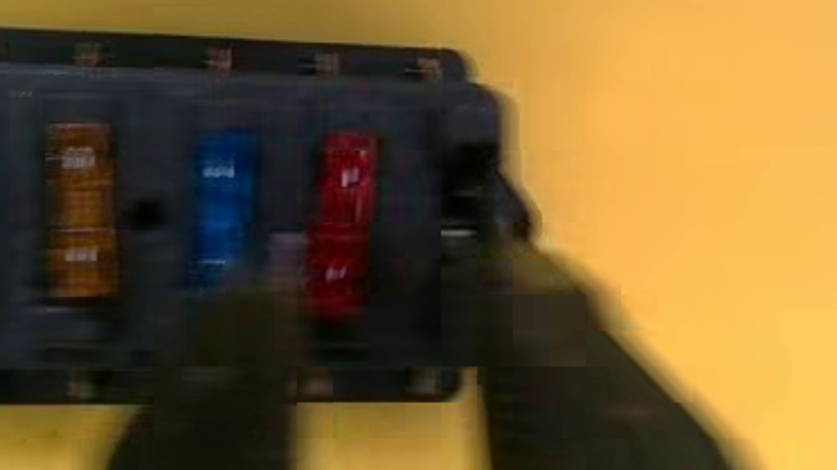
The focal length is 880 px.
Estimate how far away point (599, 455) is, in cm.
6.5
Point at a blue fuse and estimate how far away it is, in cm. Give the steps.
Position in the image: (223, 151)
Opposite edges: (224, 278), (227, 129)
Span in pixels = √((227 − 224)² + (278 − 129)²) = 149 px
Physical span ≈ 1.9 cm
Distance = focal length × physical span ÷ span in pixels = 880 × 1.9 ÷ 149 = 11.2 cm
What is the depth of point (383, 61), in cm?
12.7
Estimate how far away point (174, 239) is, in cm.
11.2
